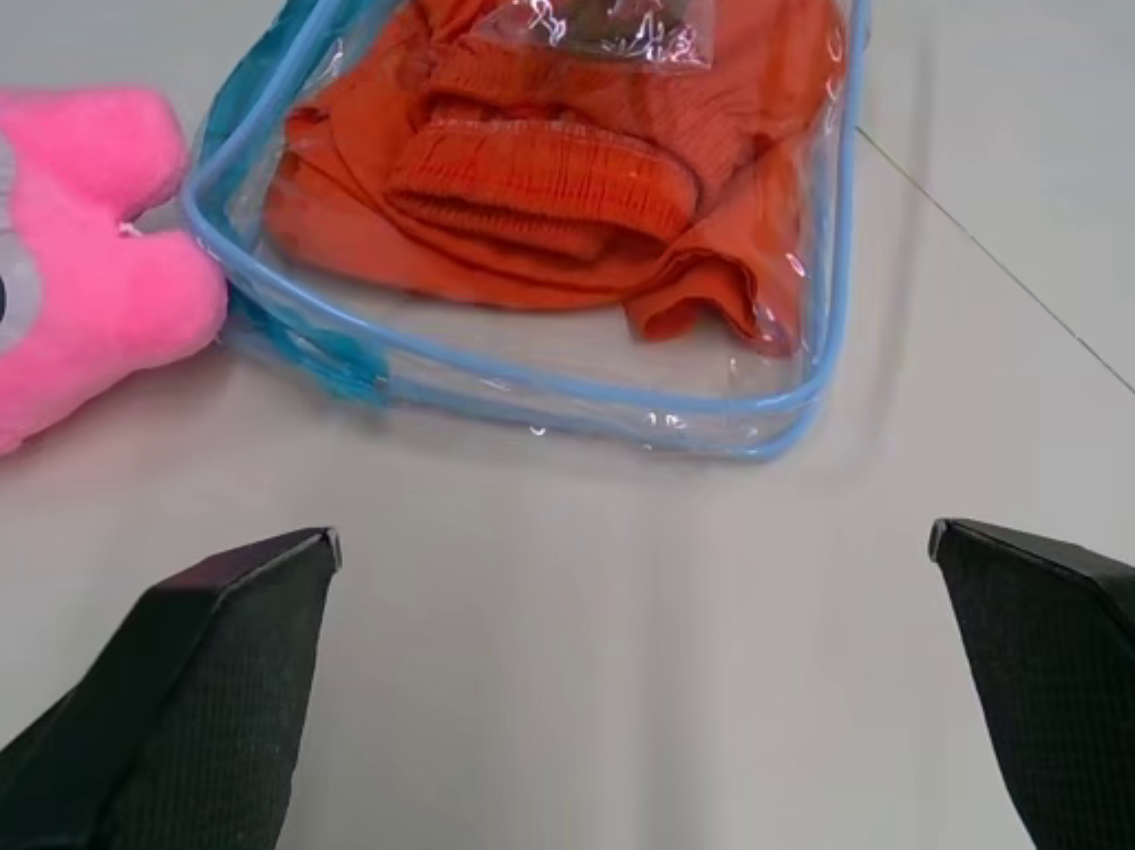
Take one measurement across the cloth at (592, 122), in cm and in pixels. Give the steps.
Actual span: about 15.4 cm
Edge pixels: (339, 81), (804, 157)
Apparent span = sqrt((804 - 339)^2 + (157 - 81)^2) = 471 px
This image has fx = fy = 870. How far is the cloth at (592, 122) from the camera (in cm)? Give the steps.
Depth = focal length * actual span / apparent span = 870 * 15.4 / 471 = 28.4 cm
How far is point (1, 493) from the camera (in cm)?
23.6
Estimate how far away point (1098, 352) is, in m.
0.292
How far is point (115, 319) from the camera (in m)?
0.208
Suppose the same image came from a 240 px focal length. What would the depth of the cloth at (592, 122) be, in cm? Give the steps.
Depth = focal length * actual span / apparent span = 240 * 15.4 / 471 = 7.8 cm
